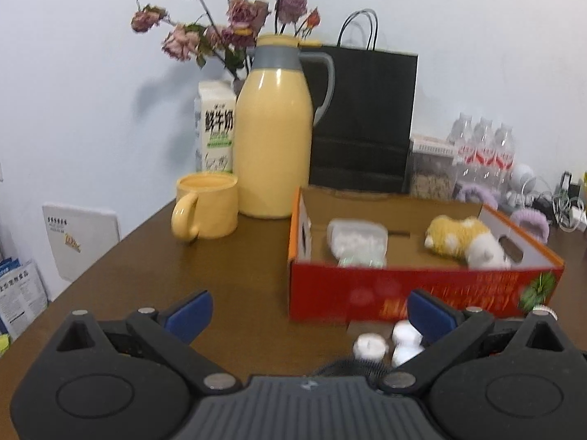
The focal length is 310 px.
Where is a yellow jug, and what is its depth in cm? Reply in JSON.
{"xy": [273, 134], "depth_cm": 47.4}
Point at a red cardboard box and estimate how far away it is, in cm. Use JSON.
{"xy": [399, 291], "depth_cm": 26.6}
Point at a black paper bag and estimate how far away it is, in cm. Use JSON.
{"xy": [363, 118], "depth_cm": 60.0}
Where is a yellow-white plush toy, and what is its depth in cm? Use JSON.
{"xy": [464, 244], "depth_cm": 39.8}
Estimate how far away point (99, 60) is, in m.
0.666
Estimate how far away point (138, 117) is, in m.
0.728
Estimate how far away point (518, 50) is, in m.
0.590
